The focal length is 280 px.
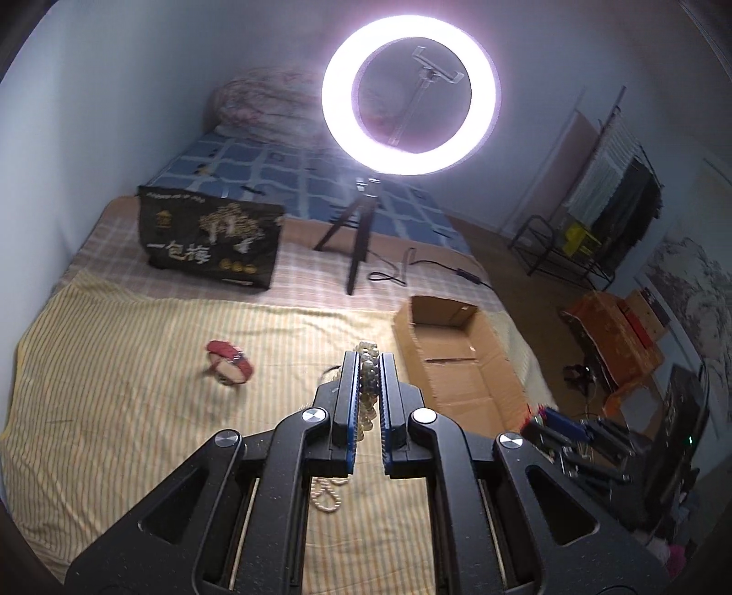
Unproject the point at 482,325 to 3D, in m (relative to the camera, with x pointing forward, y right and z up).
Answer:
(0.494, 0.218, -0.068)

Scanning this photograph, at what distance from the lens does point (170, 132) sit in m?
0.601

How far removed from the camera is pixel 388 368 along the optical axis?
0.350ft

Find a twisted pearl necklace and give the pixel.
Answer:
[368,389]

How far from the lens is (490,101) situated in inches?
13.25

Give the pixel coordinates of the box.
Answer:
(457, 366)

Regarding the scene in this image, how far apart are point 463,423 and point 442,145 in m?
0.431

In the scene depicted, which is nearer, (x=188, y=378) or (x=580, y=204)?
(x=188, y=378)

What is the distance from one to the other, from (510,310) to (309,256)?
1259 mm

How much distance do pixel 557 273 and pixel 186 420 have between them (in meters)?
2.768

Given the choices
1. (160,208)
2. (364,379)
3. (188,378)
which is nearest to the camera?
(364,379)

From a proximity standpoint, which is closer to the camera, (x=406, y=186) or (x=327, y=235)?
(x=327, y=235)

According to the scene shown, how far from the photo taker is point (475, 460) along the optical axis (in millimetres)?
60

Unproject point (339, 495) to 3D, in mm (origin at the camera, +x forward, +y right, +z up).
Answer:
(256, -31, -234)

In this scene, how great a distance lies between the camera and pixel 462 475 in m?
0.051

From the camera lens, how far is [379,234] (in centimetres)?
71.0

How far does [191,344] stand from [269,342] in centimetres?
11.2

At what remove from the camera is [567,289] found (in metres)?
2.039

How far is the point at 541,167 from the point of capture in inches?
71.12
